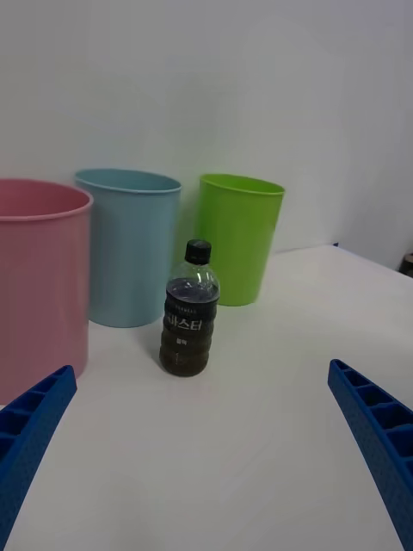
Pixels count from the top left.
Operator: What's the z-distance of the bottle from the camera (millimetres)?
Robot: 412 millimeters
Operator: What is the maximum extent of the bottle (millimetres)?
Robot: 184 millimeters
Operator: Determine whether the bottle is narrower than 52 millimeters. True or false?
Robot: false
